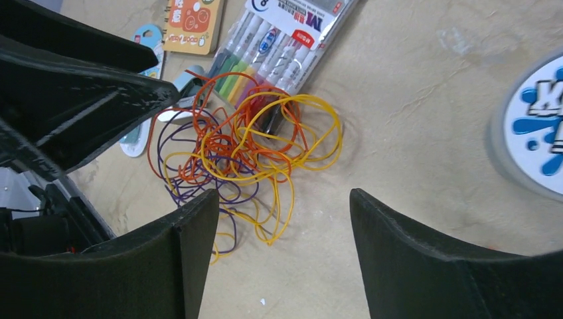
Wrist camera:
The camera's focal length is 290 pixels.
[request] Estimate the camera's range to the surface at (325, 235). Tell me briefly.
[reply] The estimated depth of the surface at (325, 235) from the camera is 23.6 cm.
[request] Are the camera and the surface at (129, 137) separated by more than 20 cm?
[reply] yes
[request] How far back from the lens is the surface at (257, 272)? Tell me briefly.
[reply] The surface at (257, 272) lies at roughly 27.1 cm from the camera.
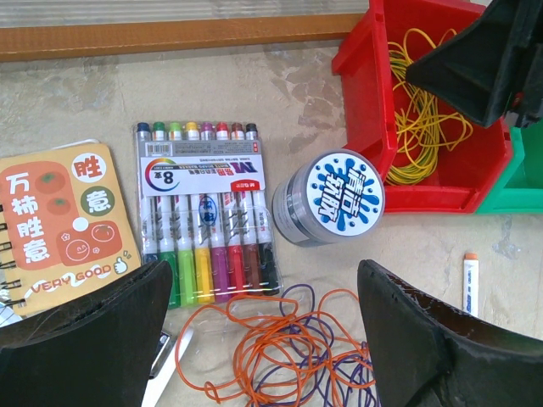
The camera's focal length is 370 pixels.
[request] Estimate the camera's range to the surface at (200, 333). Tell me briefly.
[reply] The estimated depth of the surface at (200, 333) from the camera is 27.2 cm.
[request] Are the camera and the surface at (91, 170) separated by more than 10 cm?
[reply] yes
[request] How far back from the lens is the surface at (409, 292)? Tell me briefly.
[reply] The surface at (409, 292) lies at roughly 10.5 cm from the camera.
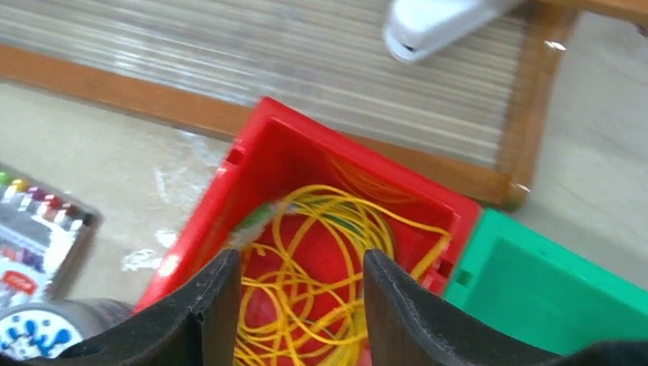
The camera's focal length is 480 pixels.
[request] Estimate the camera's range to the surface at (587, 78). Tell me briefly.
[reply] The estimated depth of the surface at (587, 78) from the camera is 32.8 cm.
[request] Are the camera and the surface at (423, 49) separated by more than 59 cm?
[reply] no
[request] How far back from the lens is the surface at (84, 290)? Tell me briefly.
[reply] The surface at (84, 290) lies at roughly 29.3 cm from the camera.
